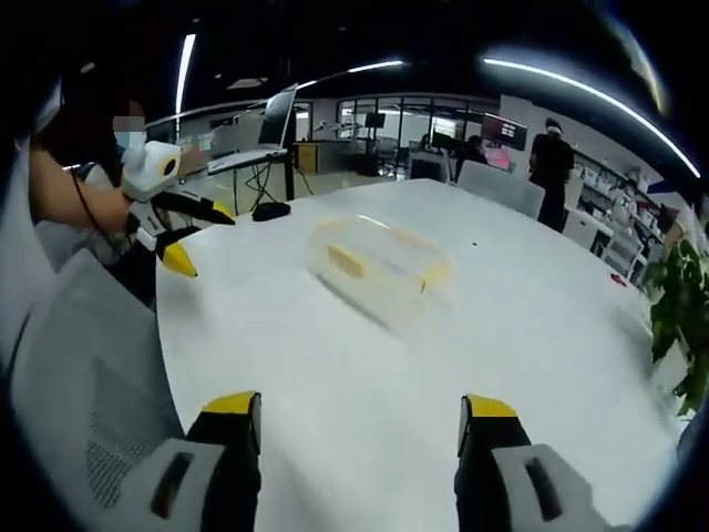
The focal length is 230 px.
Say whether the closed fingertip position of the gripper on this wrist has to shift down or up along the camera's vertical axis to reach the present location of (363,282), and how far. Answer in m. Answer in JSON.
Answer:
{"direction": "up", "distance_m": 0.055}

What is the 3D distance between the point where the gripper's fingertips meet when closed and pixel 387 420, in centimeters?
8.6

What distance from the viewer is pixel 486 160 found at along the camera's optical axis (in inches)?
75.41

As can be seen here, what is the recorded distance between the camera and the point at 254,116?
13.122 feet

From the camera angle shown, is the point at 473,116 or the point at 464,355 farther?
the point at 473,116

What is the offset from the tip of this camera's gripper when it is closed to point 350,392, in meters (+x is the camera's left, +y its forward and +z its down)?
(0.016, 0.074, 0.048)

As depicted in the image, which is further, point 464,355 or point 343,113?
point 343,113

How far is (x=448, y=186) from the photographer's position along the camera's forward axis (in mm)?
988

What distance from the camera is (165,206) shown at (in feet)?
0.809

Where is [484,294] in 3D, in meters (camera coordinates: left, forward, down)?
(-0.204, 0.330, 0.019)

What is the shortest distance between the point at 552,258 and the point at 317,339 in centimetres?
62.7

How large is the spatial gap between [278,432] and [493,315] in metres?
0.304

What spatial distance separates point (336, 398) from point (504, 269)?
393 millimetres

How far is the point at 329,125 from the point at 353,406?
5.354 meters

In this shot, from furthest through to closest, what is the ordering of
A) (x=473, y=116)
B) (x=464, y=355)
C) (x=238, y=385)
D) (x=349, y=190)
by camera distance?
(x=473, y=116) → (x=349, y=190) → (x=464, y=355) → (x=238, y=385)

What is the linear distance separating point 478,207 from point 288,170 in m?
0.752

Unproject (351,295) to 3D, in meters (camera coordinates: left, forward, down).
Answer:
(0.006, 0.316, 0.018)

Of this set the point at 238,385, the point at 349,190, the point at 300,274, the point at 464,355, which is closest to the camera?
the point at 238,385

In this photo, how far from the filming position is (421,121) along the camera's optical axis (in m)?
4.070

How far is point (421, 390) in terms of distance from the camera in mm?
204

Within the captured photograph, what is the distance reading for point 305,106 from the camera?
4.296m

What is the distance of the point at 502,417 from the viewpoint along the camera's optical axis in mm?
73

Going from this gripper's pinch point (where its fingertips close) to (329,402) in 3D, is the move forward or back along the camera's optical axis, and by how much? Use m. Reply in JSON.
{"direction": "forward", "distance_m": 0.064}

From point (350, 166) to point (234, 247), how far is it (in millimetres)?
4729

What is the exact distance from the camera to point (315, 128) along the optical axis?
180.85 inches

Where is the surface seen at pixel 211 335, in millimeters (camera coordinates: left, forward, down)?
(177, 241, 65)

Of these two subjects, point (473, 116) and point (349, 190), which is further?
point (473, 116)
